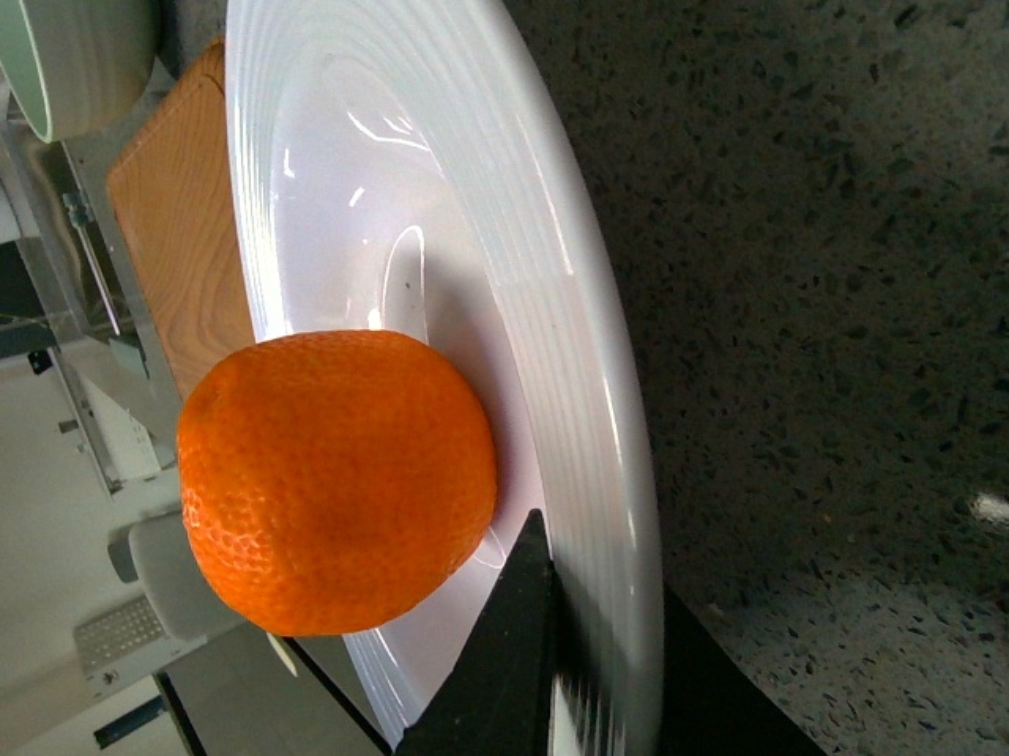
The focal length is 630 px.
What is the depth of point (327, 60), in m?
0.125
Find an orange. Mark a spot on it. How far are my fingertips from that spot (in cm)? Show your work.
Where the fingertips would meet: at (554, 527), depth ≈ 10.0 cm
Orange: at (333, 479), depth ≈ 12.2 cm
Forward = object depth − fingertip depth = 12.2 − 10.0 = 2.2 cm
Right of the fingertips ≈ -4.1 cm
Down from the fingertips ≈ -0.4 cm
Total distance = √(forward² + right² + down²) = √(2.2² + (-4.1)² + (-0.4)²) = 4.7 cm
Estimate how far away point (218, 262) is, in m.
0.287
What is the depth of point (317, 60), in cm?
12.8
